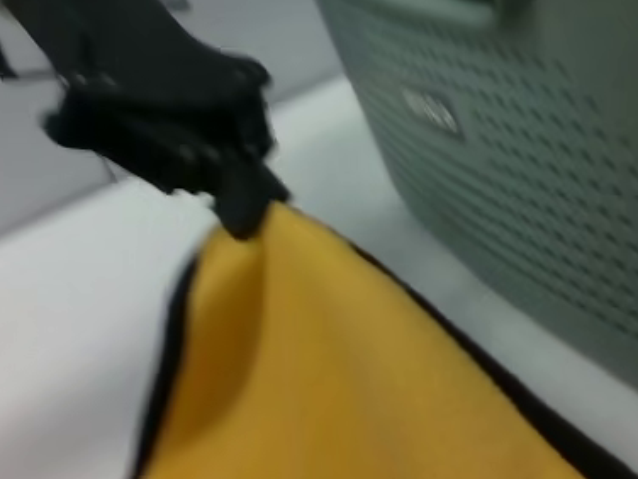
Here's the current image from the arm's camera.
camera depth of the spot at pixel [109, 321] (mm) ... 601
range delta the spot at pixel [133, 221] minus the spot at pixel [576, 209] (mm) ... 351
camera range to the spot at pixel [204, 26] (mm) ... 740
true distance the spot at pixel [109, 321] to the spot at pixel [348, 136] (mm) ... 203
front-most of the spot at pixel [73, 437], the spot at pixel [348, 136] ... spot at pixel [73, 437]
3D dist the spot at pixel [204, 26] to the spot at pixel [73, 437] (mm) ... 334
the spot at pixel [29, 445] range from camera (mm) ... 528
